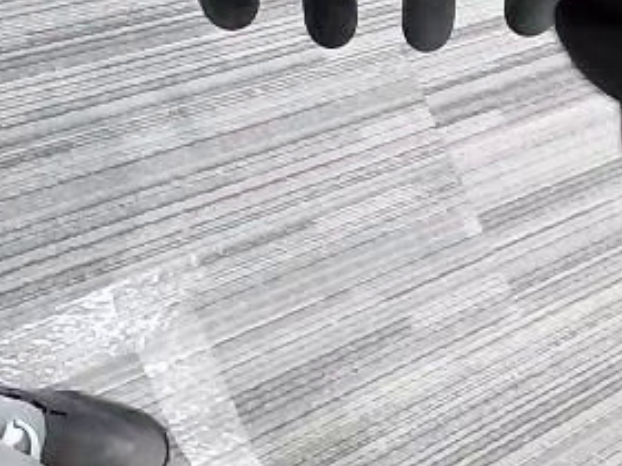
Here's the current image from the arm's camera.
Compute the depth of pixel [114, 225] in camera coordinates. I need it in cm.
It's about 57.9cm away.
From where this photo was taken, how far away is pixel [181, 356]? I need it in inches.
It's about 22.4in away.
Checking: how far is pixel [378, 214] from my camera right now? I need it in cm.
Close to 62.0cm.
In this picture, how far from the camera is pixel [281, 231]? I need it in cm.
That's 60.1cm.
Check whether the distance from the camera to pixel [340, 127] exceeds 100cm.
No.
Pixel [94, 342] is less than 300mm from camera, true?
No.
